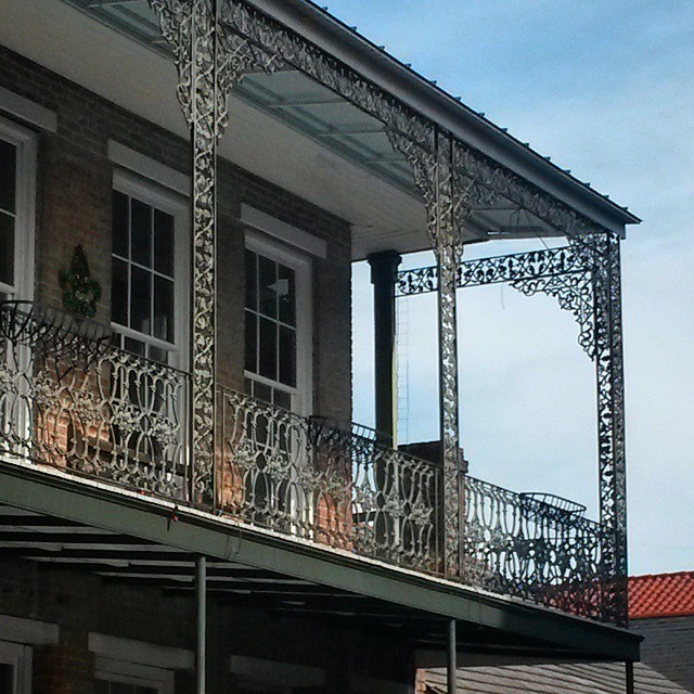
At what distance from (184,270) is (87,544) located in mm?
3329

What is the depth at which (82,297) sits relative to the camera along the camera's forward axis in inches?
529

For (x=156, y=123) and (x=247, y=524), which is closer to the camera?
(x=247, y=524)

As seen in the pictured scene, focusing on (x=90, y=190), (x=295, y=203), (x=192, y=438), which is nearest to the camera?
(x=192, y=438)

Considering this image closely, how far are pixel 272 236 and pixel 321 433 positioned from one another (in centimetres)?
306

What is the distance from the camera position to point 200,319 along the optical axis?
11438 millimetres

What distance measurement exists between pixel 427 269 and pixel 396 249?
0.58 m

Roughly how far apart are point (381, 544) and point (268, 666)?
2409 mm

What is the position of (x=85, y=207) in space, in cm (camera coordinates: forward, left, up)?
(1366, 195, 104)

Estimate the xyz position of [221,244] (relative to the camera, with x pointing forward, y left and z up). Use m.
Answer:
(15.16, 1.03, 0.85)

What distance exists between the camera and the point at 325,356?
16.5 metres

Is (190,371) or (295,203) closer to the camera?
(190,371)

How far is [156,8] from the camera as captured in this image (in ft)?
37.0

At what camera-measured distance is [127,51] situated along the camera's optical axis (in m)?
13.0

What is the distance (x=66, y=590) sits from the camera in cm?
1319

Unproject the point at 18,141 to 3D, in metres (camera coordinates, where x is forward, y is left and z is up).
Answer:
(13.20, 2.36, 1.48)

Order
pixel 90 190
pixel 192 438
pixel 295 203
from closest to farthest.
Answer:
pixel 192 438 < pixel 90 190 < pixel 295 203

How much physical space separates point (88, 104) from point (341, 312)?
3846 millimetres

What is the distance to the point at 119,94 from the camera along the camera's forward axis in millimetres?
13883

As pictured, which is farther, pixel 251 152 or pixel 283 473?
pixel 251 152

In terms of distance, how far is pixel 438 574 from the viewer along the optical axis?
45.8ft

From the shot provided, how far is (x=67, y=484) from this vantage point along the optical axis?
411 inches

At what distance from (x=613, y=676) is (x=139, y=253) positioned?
11491 millimetres
